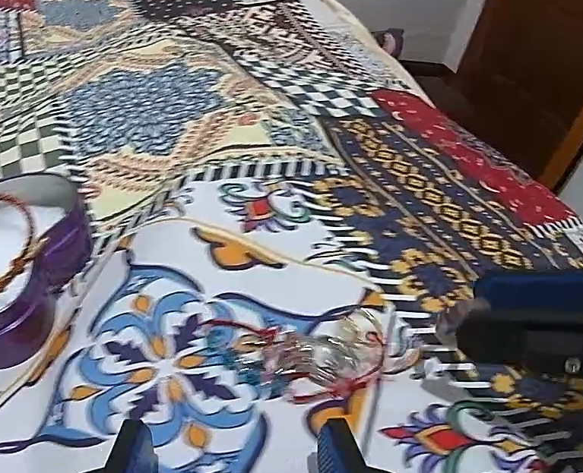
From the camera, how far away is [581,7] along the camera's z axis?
141.5cm

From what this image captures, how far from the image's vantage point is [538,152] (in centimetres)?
172.8

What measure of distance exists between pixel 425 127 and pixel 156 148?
0.227m

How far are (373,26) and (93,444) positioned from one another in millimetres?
2009

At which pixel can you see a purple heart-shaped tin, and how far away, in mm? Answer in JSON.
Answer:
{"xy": [1, 274], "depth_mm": 177}

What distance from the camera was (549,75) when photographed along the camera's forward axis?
5.327ft

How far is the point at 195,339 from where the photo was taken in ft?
0.552

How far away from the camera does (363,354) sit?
0.173 meters

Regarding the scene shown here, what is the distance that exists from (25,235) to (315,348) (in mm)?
145

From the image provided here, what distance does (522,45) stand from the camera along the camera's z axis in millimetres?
1728

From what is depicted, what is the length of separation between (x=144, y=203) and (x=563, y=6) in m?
1.964

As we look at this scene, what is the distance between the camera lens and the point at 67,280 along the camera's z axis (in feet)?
0.694

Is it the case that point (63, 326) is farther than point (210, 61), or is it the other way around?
point (210, 61)

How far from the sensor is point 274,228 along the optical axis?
0.740 feet

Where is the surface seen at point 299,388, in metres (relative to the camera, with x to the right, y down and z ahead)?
(0.003, 0.052, 0.155)

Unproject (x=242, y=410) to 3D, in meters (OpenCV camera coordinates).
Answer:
(-0.016, 0.057, 0.146)

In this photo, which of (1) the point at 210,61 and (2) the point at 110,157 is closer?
(2) the point at 110,157

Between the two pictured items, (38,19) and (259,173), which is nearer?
(259,173)
